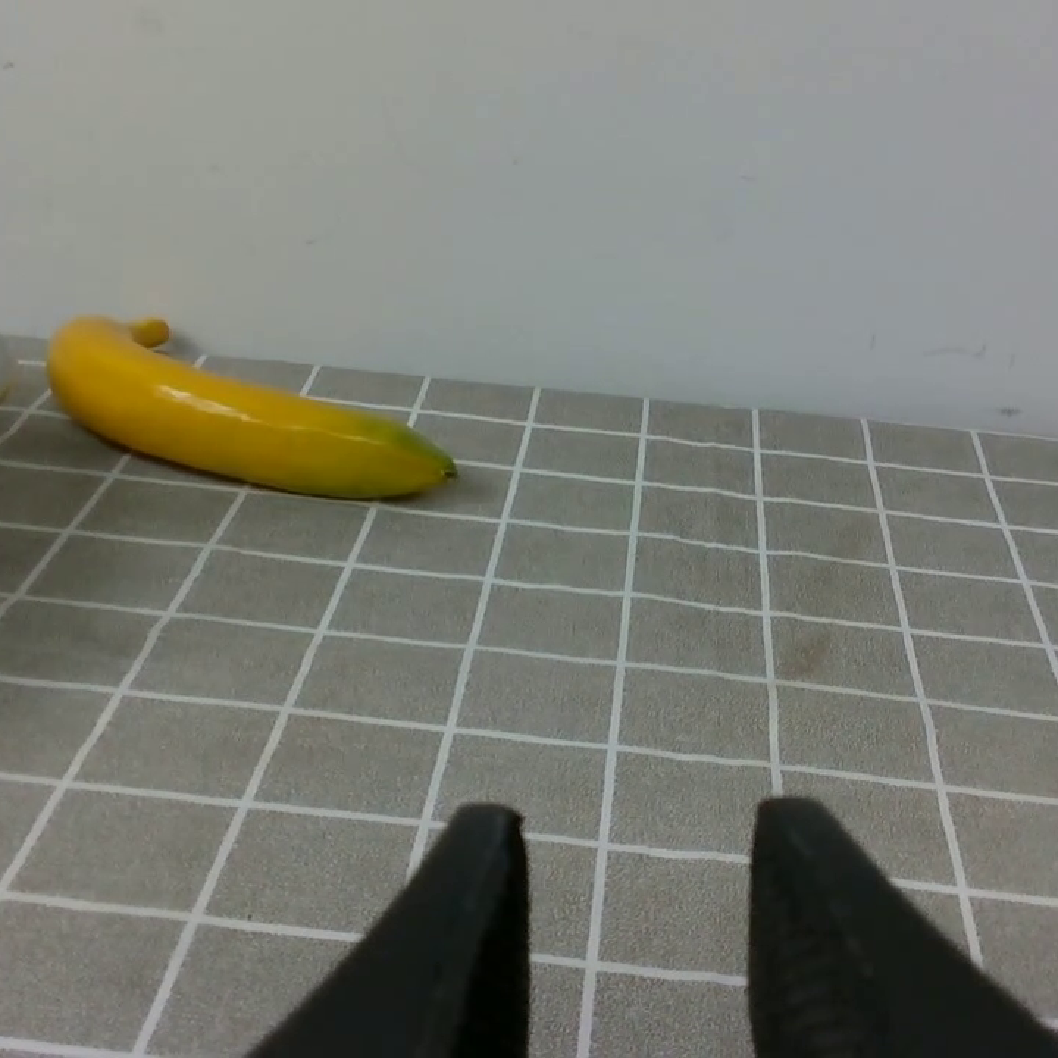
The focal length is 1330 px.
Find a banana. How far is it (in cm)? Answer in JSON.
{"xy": [272, 438], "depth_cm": 48.8}
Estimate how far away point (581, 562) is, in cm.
47.7
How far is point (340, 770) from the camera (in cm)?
37.3
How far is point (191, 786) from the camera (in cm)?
36.4
